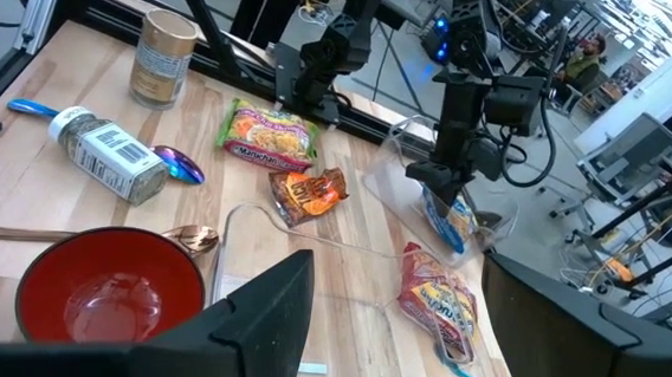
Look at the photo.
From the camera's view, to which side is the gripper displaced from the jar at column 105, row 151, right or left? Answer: Right
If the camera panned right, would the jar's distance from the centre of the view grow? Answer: Yes
